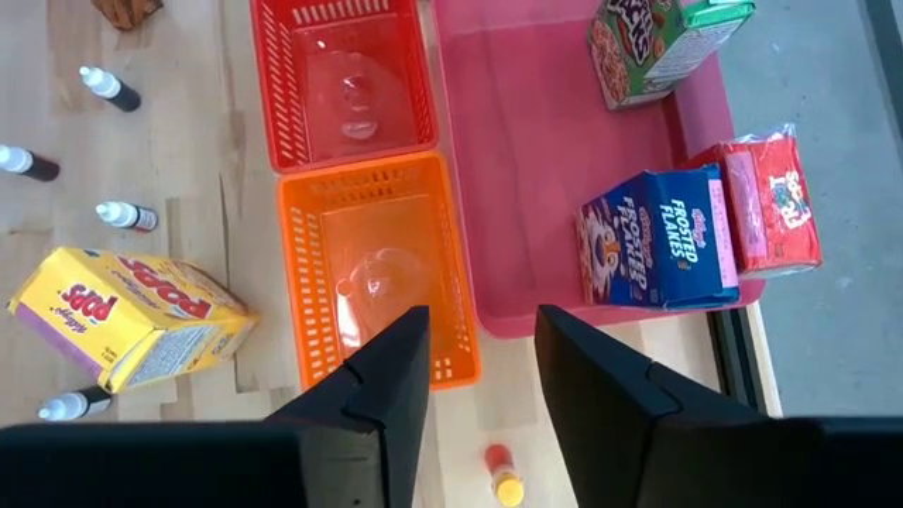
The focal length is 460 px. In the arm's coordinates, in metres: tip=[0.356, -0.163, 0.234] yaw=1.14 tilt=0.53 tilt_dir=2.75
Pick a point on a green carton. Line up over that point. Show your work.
Green carton: pixel (663, 41)
Where the gripper would land: (473, 331)
Offset right in the picture ~ 0.112 m
Offset up in the picture ~ 0.170 m
Picture right, in the arm's axes = (cos(yaw), sin(yaw)) = (cos(1.14), sin(1.14)) = (0.418, 0.909)
Picture up, in the arm's axes = (-sin(yaw), cos(yaw)) = (-0.909, 0.418)
Move = offset right * picture right + offset up * picture up = 0.112 * (0.418, 0.909) + 0.170 * (-0.909, 0.418) = (-0.108, 0.173) m
New position = tip + move = (0.356, -0.163) + (-0.108, 0.173) = (0.248, 0.010) m
Distance to move = sqrt((-0.108)**2 + 0.173**2) = 0.204 m
Lined up before moving (within 0.02 m)? 0.204 >= 0.02, so no
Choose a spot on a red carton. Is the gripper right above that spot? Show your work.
Red carton: pixel (769, 205)
Where the gripper would land: (473, 331)
Offset right in the picture ~ 0.146 m
Offset up in the picture ~ 0.063 m
Picture right, in the arm's axes = (cos(yaw), sin(yaw)) = (cos(1.14), sin(1.14)) = (0.418, 0.909)
Picture up, in the arm's axes = (-sin(yaw), cos(yaw)) = (-0.909, 0.418)
Move = offset right * picture right + offset up * picture up = 0.146 * (0.418, 0.909) + 0.063 * (-0.909, 0.418) = (0.004, 0.159) m
New position = tip + move = (0.356, -0.163) + (0.004, 0.159) = (0.360, -0.004) m
Distance to move = sqrt(0.004**2 + 0.159**2) = 0.159 m
Lined up (within 0.02 m)? 0.159 >= 0.02, so no
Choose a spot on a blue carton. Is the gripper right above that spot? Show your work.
Blue carton: pixel (656, 254)
Where the gripper would land: (473, 331)
Offset right in the picture ~ 0.090 m
Offset up in the picture ~ 0.038 m
Picture right, in the arm's axes = (cos(yaw), sin(yaw)) = (cos(1.14), sin(1.14)) = (0.418, 0.909)
Picture up, in the arm's axes = (-sin(yaw), cos(yaw)) = (-0.909, 0.418)
Move = offset right * picture right + offset up * picture up = 0.090 * (0.418, 0.909) + 0.038 * (-0.909, 0.418) = (0.003, 0.098) m
New position = tip + move = (0.356, -0.163) + (0.003, 0.098) = (0.359, -0.065) m
Distance to move = sqrt(0.003**2 + 0.098**2) = 0.098 m
Lined up (within 0.02 m)? 0.098 >= 0.02, so no
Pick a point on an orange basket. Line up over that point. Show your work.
Orange basket: pixel (376, 268)
Where the gripper would land: (473, 331)
Offset right in the picture ~ -0.072 m
Offset up in the picture ~ 0.047 m
Picture right, in the arm's axes = (cos(yaw), sin(yaw)) = (cos(1.14), sin(1.14)) = (0.418, 0.909)
Picture up, in the arm's axes = (-sin(yaw), cos(yaw)) = (-0.909, 0.418)
Move = offset right * picture right + offset up * picture up = -0.072 * (0.418, 0.909) + 0.047 * (-0.909, 0.418) = (-0.073, -0.046) m
New position = tip + move = (0.356, -0.163) + (-0.073, -0.046) = (0.283, -0.209) m
Distance to move = sqrt((-0.073)**2 + (-0.046)**2) = 0.086 m
Lined up before moving (within 0.02 m)? 0.086 >= 0.02, so no
